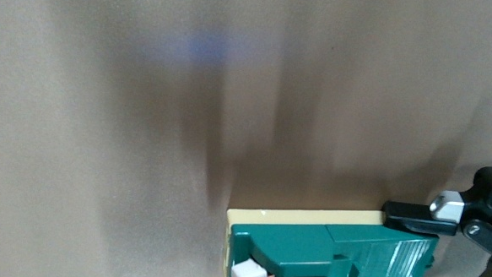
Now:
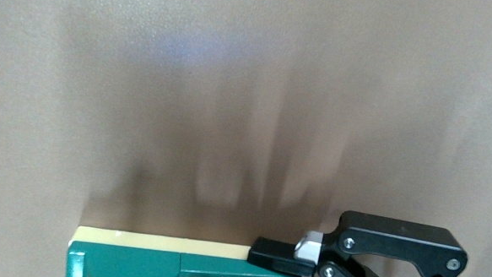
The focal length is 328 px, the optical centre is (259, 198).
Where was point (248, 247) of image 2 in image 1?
[379, 211]
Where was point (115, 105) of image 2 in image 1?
[260, 92]
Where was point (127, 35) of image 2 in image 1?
[273, 19]
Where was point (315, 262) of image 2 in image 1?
[456, 221]
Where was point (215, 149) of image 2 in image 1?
[351, 121]
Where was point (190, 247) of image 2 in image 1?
[328, 217]
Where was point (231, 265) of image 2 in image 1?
[373, 231]
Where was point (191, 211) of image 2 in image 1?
[326, 184]
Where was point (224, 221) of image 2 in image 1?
[355, 190]
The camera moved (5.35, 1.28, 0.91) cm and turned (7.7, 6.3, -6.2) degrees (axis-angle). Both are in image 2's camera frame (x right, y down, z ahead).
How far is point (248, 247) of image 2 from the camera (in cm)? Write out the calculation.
Match in image 1: (379, 211)
Lens distortion: small
With the camera's turn undone = (379, 211) rotated by (-7.7, -6.3, 6.2) degrees = (337, 265)
Parallax in x = 337 - 248 = 89 px
Pixels from centre = 337 - 259 = 78 px
Depth = (focal length × move right - pixels from centre × move ahead) / parallax = (328 × 5.35 - 78 × 0.91) / 89 = (1754.8 - 70.98) / 89 = 1683.82 / 89 = 18.9 cm
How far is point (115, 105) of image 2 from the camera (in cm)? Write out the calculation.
Match in image 1: (260, 92)
Lens distortion: small
With the camera's turn undone = (260, 92) rotated by (-7.7, -6.3, 6.2) degrees = (233, 137)
Parallax in x = 233 - 115 = 118 px
Pixels from centre = 233 - 259 = -26 px
Depth = (focal length × move right - pixels from centre × move ahead) / parallax = (328 × 5.35 - (-26) × 0.91) / 118 = (1754.8 - (-23.66)) / 118 = 1778.46 / 118 = 15.1 cm
